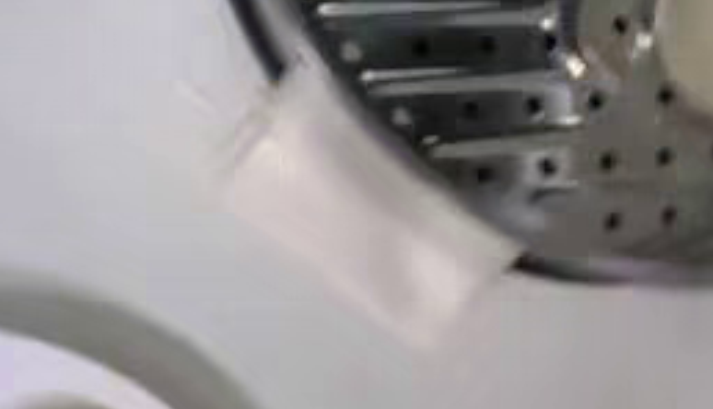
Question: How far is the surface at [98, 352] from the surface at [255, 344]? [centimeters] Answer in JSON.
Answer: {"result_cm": 7.1}

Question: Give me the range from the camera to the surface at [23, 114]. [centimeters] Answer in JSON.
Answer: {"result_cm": 44.8}

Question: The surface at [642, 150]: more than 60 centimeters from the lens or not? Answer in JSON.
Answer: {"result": false}

